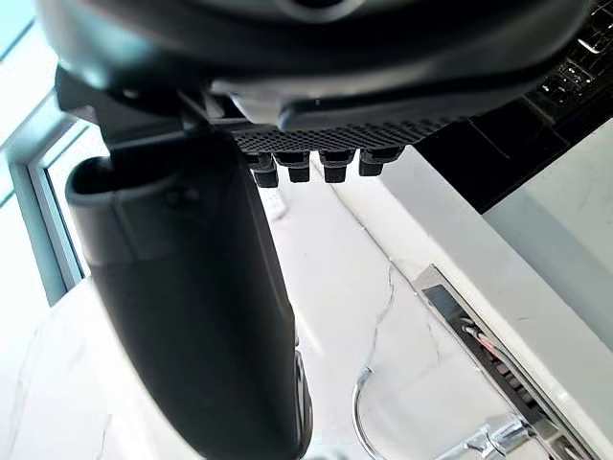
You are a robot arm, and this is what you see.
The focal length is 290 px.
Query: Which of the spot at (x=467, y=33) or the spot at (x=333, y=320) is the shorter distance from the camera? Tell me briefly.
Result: The spot at (x=467, y=33) is closest.
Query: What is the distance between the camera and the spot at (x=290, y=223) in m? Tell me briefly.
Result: I'd say 0.857m.
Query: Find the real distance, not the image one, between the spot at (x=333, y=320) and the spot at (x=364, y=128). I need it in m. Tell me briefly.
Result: Approximately 0.729m.
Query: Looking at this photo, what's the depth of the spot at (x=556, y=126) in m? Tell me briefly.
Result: About 0.245m from the camera.
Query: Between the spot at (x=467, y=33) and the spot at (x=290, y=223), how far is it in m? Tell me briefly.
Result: 0.818m
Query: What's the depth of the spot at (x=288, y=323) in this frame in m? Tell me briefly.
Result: The spot at (x=288, y=323) sits about 0.074m away.
